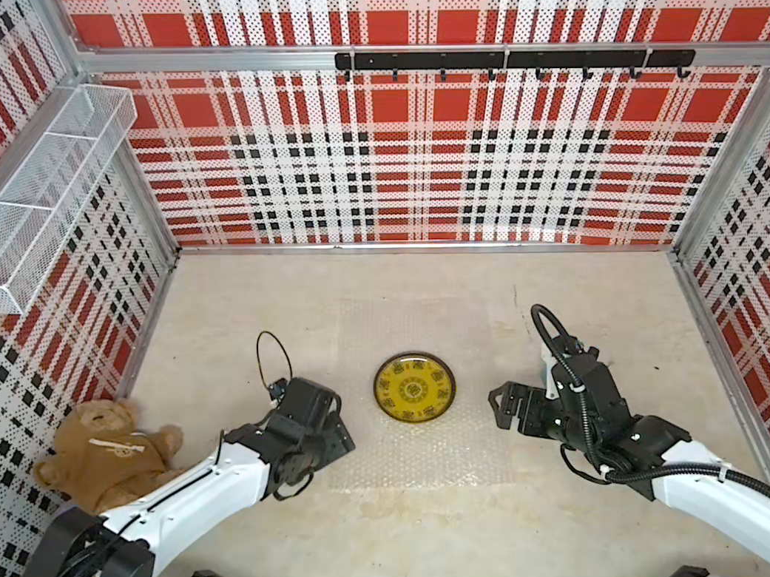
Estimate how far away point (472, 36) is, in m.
0.906
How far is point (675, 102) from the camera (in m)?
1.006
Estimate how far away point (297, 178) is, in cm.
115.5
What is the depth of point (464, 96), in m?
0.997
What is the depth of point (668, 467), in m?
0.556
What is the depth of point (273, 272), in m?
1.220
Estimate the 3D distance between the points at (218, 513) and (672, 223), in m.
1.121
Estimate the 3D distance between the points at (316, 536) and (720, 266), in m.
0.967
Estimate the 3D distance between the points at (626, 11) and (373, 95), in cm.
44.2
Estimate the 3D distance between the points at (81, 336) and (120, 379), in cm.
15.6
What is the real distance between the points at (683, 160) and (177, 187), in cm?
105.5
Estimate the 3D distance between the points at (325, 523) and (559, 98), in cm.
84.8
